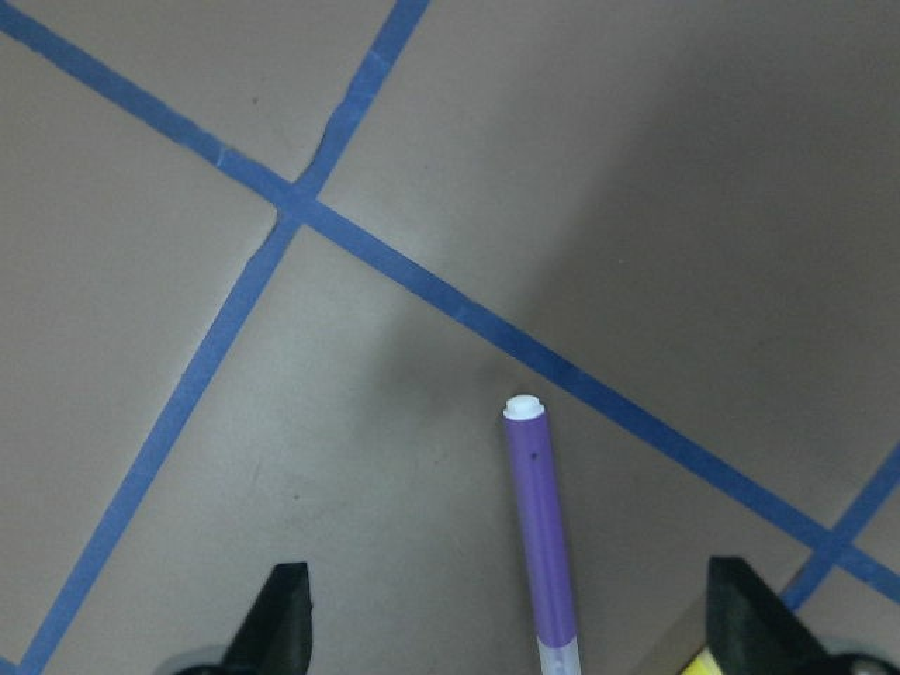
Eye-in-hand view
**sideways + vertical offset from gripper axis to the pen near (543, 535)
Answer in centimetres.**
2.1 to the right and 2.6 down

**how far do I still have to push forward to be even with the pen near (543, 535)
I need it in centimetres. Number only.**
8.3

